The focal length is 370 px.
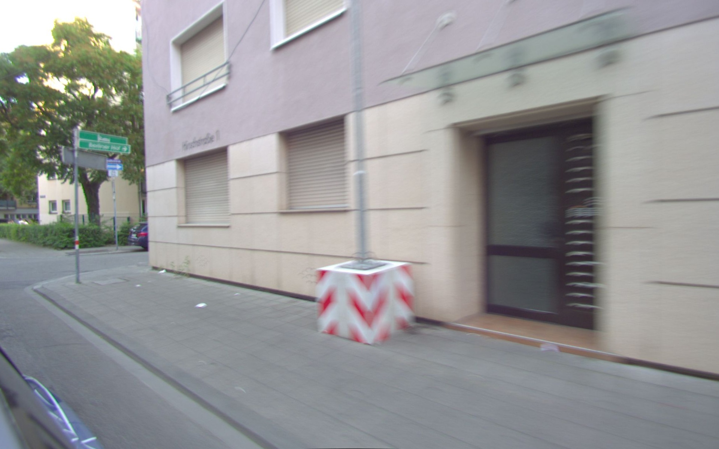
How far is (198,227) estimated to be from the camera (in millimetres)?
8304

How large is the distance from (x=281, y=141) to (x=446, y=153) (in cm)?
323

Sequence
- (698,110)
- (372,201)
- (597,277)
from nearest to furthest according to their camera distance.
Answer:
(698,110), (597,277), (372,201)

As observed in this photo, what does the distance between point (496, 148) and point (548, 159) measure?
1.93ft

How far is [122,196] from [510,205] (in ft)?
102

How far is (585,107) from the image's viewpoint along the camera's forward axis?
3.65m

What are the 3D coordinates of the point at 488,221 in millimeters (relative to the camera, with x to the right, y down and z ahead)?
(1668, -24, 4639)

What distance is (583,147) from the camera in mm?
3951

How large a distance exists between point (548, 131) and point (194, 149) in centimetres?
711

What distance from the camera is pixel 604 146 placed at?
12.3 ft

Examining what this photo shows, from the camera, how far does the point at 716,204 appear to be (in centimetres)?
282

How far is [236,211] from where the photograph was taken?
7250 mm

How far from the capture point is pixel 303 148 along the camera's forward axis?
20.8 feet

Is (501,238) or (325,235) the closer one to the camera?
(501,238)

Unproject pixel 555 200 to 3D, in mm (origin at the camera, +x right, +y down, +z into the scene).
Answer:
(2216, -244, 4117)

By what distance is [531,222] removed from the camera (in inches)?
168

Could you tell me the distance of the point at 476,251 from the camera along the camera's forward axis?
4557 mm

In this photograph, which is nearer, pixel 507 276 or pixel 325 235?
pixel 507 276

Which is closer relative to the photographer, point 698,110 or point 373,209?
point 698,110

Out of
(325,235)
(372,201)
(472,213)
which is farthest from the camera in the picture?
(325,235)

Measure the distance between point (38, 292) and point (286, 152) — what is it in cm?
606

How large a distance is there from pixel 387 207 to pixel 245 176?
336cm

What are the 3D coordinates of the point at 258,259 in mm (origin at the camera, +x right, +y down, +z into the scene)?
(-1735, 632, 6774)
